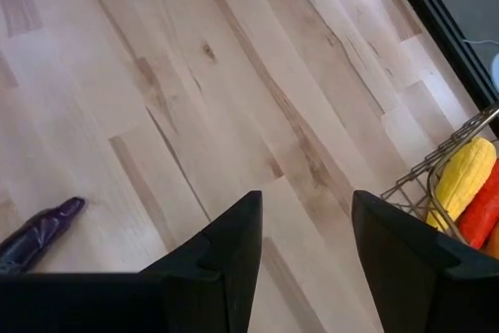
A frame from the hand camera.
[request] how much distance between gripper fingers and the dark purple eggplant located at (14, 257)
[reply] 25.4 cm
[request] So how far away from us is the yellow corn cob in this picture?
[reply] 34.0 cm
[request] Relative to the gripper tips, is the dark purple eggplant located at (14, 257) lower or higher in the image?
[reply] Lower
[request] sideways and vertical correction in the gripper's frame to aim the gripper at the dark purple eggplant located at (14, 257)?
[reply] 21.2 cm to the left, 9.9 cm down
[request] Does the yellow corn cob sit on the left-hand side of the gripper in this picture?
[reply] No
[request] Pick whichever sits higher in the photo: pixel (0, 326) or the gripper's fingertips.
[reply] The gripper's fingertips
